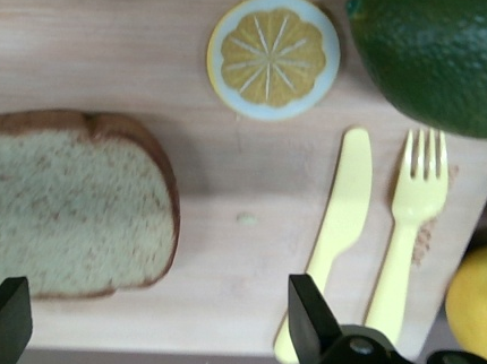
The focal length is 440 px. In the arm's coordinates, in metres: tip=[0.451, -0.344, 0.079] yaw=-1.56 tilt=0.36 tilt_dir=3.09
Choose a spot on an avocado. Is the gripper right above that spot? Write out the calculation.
Avocado: at (459, 36)
Spot straight below the gripper: (168, 194)
Gap right in the image ≈ 0.095 m
Gap up in the image ≈ 0.090 m
Image right, in the arm's axes = (cos(yaw), sin(yaw)) = (cos(-1.56), sin(-1.56)) = (0.011, -1.000)
Image up, in the arm's axes = (-sin(yaw), cos(yaw)) = (1.000, 0.011)
Move = gap right × image right + gap up × image up = 0.095 × (0.011, -1.000) + 0.090 × (1.000, 0.011) = (0.091, -0.094) m
Target = tip + move = (0.451, -0.344) + (0.091, -0.094) = (0.542, -0.438) m
Length of the move = √(0.091² + (-0.094)²) = 0.131 m
Lined up (within 0.02 m)? 0.131 ≥ 0.02, so no
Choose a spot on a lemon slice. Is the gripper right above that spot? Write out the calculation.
Lemon slice: at (274, 55)
Spot straight below the gripper: (168, 194)
Gap right in the image ≈ 0.049 m
Gap up in the image ≈ 0.066 m
Image right, in the arm's axes = (cos(yaw), sin(yaw)) = (cos(-1.56), sin(-1.56)) = (0.011, -1.000)
Image up, in the arm's axes = (-sin(yaw), cos(yaw)) = (1.000, 0.011)
Move = gap right × image right + gap up × image up = 0.049 × (0.011, -1.000) + 0.066 × (1.000, 0.011) = (0.067, -0.048) m
Target = tip + move = (0.451, -0.344) + (0.067, -0.048) = (0.518, -0.392) m
Length of the move = √(0.067² + (-0.048)²) = 0.082 m
Lined up (within 0.02 m)? 0.082 ≥ 0.02, so no
